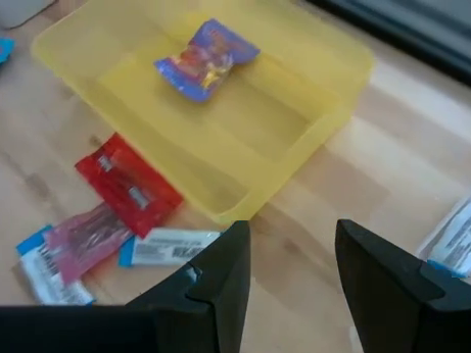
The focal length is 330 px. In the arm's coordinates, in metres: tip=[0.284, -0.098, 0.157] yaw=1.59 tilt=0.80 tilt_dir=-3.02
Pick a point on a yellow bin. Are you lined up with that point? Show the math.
Yellow bin: pixel (229, 144)
Going straight down, the gripper lands at: (308, 296)
Gap right in the picture ~ -0.068 m
Gap up in the picture ~ 0.137 m
Picture right, in the arm's axes = (cos(yaw), sin(yaw)) = (cos(1.59), sin(1.59)) = (-0.019, 1.000)
Picture up, in the arm's axes = (-sin(yaw), cos(yaw)) = (-1.000, -0.019)
Move = gap right * picture right + gap up * picture up = -0.068 * (-0.019, 1.000) + 0.137 * (-1.000, -0.019) = (-0.136, -0.071) m
Target = tip + move = (0.284, -0.098) + (-0.136, -0.071) = (0.148, -0.169) m
Distance to move = sqrt((-0.136)**2 + (-0.071)**2) = 0.153 m
Lined up (within 0.02 m)? 0.153 >= 0.02, so no
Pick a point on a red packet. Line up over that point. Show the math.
Red packet: pixel (134, 189)
Going straight down, the gripper lands at: (308, 296)
Gap right in the picture ~ -0.145 m
Gap up in the picture ~ 0.087 m
Picture right, in the arm's axes = (cos(yaw), sin(yaw)) = (cos(1.59), sin(1.59)) = (-0.019, 1.000)
Picture up, in the arm's axes = (-sin(yaw), cos(yaw)) = (-1.000, -0.019)
Move = gap right * picture right + gap up * picture up = -0.145 * (-0.019, 1.000) + 0.087 * (-1.000, -0.019) = (-0.084, -0.147) m
Target = tip + move = (0.284, -0.098) + (-0.084, -0.147) = (0.200, -0.245) m
Distance to move = sqrt((-0.084)**2 + (-0.147)**2) = 0.169 m
Already lined up (within 0.02 m)? 0.169 >= 0.02, so no
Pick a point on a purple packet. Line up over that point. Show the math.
Purple packet: pixel (195, 70)
Going straight down, the gripper lands at: (308, 296)
Gap right in the picture ~ -0.103 m
Gap up in the picture ~ 0.213 m
Picture right, in the arm's axes = (cos(yaw), sin(yaw)) = (cos(1.59), sin(1.59)) = (-0.019, 1.000)
Picture up, in the arm's axes = (-sin(yaw), cos(yaw)) = (-1.000, -0.019)
Move = gap right * picture right + gap up * picture up = -0.103 * (-0.019, 1.000) + 0.213 * (-1.000, -0.019) = (-0.211, -0.107) m
Target = tip + move = (0.284, -0.098) + (-0.211, -0.107) = (0.073, -0.205) m
Distance to move = sqrt((-0.211)**2 + (-0.107)**2) = 0.237 m
Already lined up (within 0.02 m)? 0.237 >= 0.02, so no
